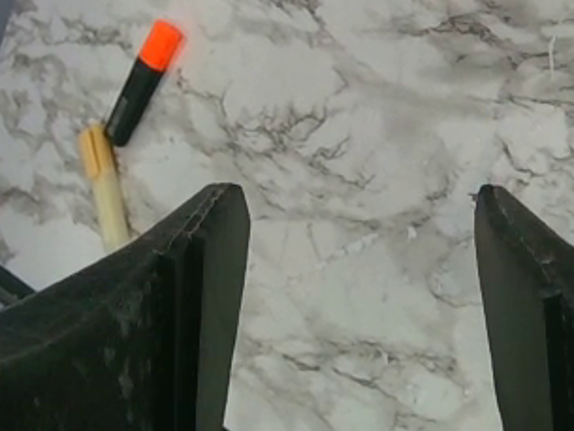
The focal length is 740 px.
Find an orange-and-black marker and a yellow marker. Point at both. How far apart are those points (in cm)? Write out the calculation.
Orange-and-black marker: pixel (164, 40), depth ≈ 57.0 cm
Yellow marker: pixel (93, 140), depth ≈ 59.5 cm
Difference across the image ≈ 10.2 cm
Depth difference = 59.5 − 57.0 = 2.5 cm
Straight-line distance = √(difference across the image² + depth difference²) = √(10.2² + 2.5²) = 10.5 cm
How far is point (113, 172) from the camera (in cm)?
59.0
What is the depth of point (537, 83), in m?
0.42
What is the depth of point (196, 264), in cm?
10.8
